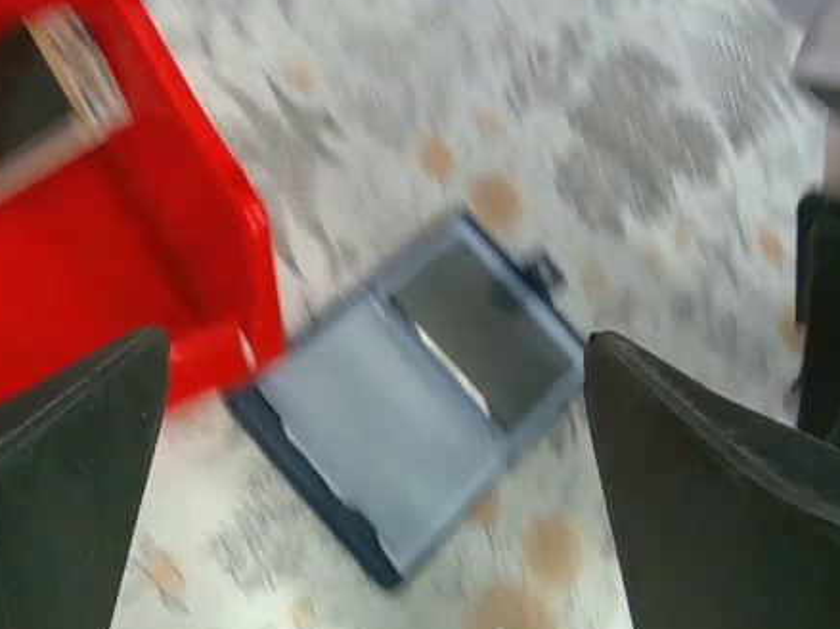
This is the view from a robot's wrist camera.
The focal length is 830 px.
<question>Move the red bin located at [129, 247], not the camera: which way, horizontally, gets it centred in the image?</question>
<answer>right</answer>
<question>For the card holder located at [410, 396], the stationary target, which direction must the red bin located at [129, 247] be moved horizontally in the image?</question>
<answer>right</answer>
<question>When the red bin located at [129, 247] is moved to the card holder located at [410, 396], is the motion up or down in the image?</question>
<answer>down</answer>
